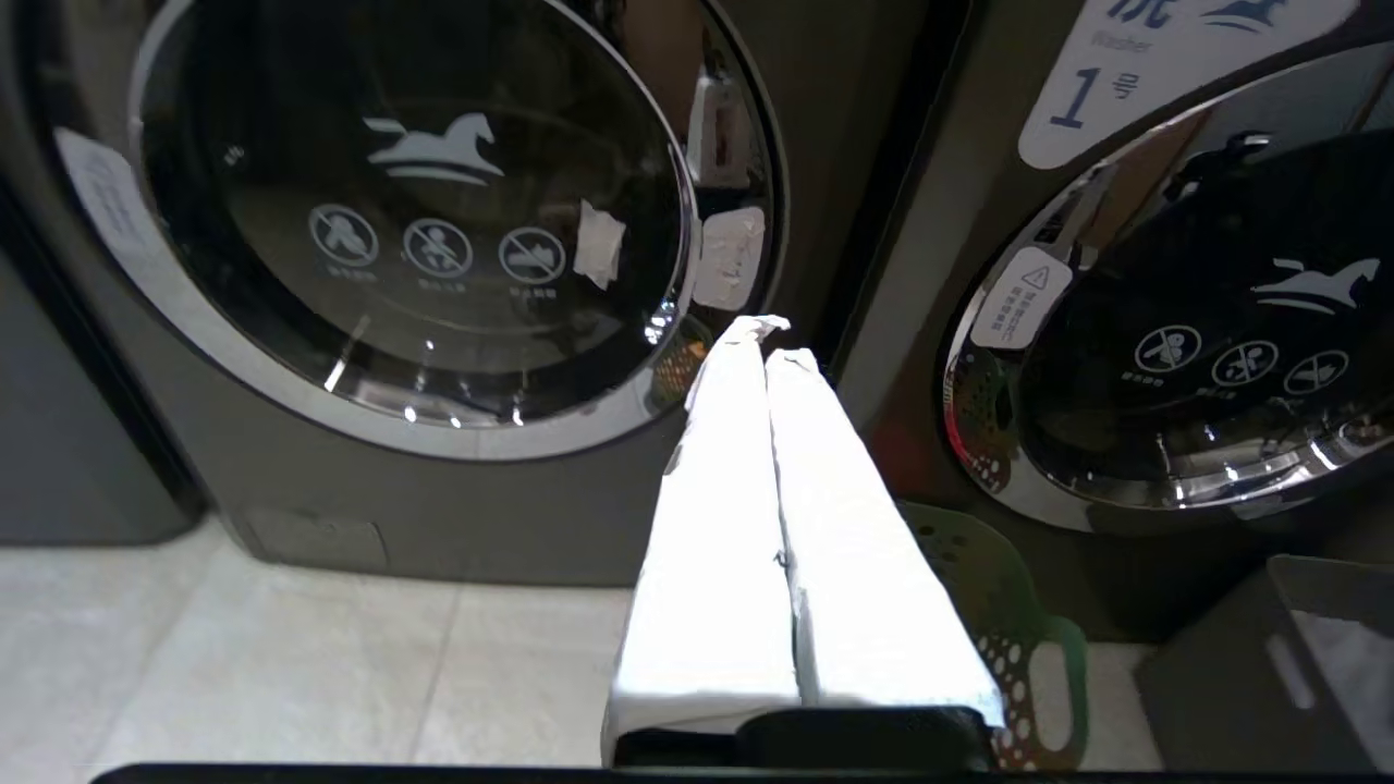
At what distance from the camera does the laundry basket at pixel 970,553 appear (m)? About 0.806 metres.
